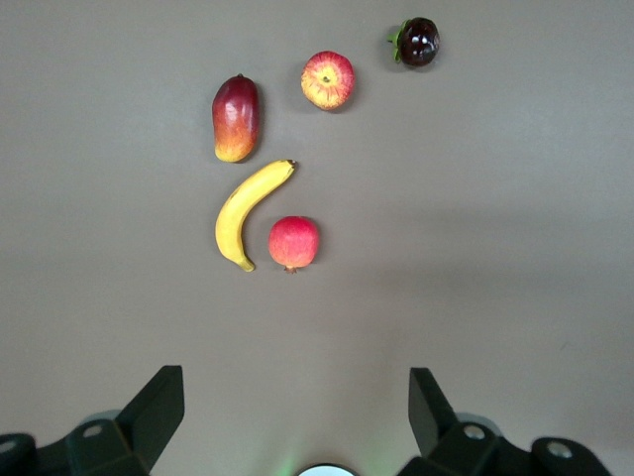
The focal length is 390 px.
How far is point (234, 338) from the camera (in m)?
0.67
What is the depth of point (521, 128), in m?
0.57
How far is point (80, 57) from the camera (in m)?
0.58
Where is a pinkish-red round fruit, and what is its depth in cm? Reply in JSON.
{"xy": [293, 237], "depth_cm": 55.8}
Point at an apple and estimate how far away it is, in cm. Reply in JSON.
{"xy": [329, 73], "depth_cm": 51.3}
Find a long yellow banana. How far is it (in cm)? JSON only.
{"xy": [273, 174], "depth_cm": 57.3}
